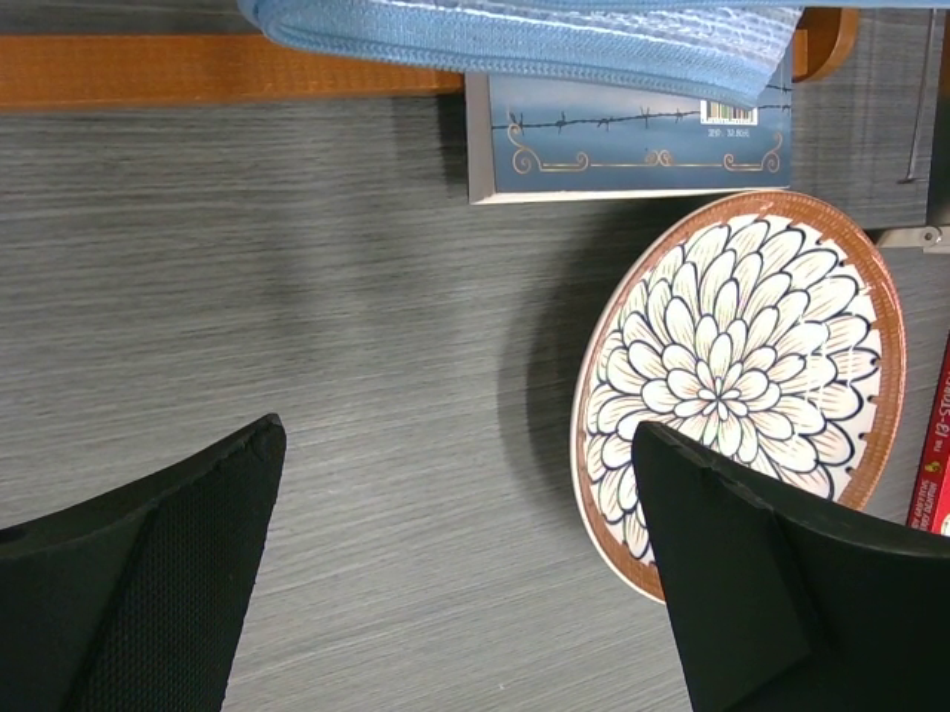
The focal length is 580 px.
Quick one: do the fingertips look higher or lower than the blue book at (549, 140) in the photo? lower
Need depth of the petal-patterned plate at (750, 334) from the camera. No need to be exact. 0.31 meters
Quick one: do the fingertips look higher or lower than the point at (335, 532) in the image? higher
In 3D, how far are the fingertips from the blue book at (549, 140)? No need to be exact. 0.12 meters
